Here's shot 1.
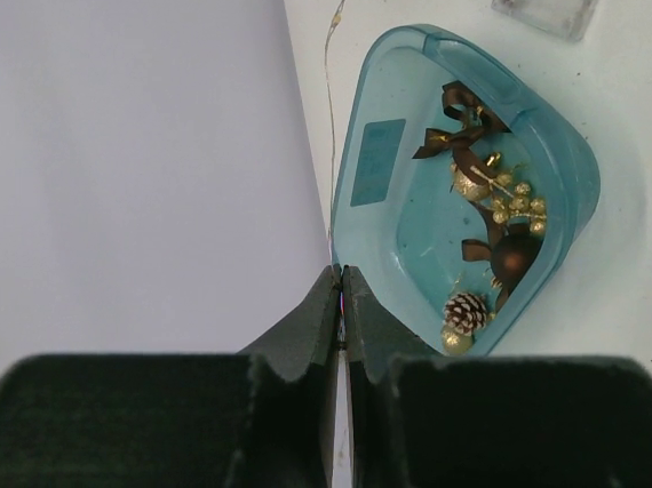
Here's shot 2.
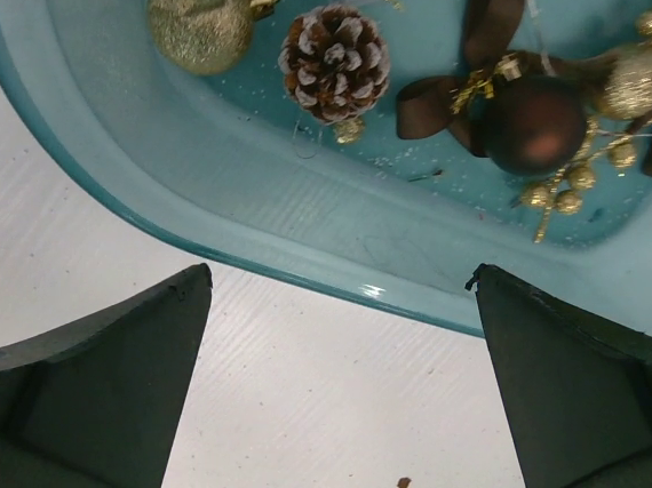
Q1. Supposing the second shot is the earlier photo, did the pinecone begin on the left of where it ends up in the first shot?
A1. Yes

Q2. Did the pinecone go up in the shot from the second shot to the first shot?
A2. No

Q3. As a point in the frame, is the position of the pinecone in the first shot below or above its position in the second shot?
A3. Below

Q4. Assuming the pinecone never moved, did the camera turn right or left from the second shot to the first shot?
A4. Left

